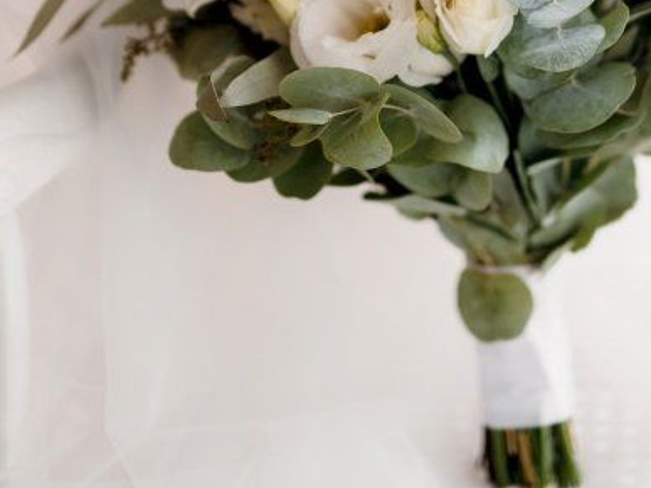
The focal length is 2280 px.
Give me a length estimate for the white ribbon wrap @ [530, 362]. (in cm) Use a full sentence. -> Taking its longest dimension, the white ribbon wrap @ [530, 362] measures about 8.8 centimeters.
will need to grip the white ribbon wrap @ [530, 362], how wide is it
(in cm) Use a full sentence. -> A gripper closing on the white ribbon wrap @ [530, 362] needs an opening of about 5.1 centimeters.
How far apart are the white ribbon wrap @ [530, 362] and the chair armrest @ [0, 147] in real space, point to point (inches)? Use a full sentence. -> The white ribbon wrap @ [530, 362] and the chair armrest @ [0, 147] sit about 12.3 inches from each other.
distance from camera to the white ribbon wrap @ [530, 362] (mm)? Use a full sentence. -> The white ribbon wrap @ [530, 362] has a depth from the camera of 1231 millimeters.
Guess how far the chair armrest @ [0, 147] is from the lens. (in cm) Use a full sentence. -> Seen from the camera, the chair armrest @ [0, 147] lies at a depth of 112.3 centimeters.
